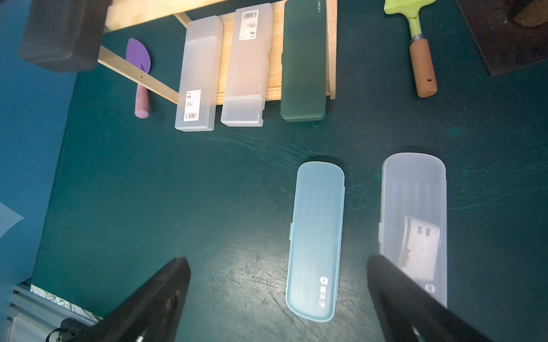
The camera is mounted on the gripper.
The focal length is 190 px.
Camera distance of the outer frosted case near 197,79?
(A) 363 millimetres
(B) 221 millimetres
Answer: (A)
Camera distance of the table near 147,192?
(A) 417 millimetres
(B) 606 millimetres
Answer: (A)
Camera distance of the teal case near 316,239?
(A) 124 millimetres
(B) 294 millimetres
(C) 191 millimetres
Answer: (B)
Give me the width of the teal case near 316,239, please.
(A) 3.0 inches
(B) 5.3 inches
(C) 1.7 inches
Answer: (A)
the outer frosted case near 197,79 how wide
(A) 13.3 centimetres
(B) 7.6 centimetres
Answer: (B)
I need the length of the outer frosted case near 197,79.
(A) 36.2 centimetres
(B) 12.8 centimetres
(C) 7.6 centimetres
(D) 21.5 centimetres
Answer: (D)
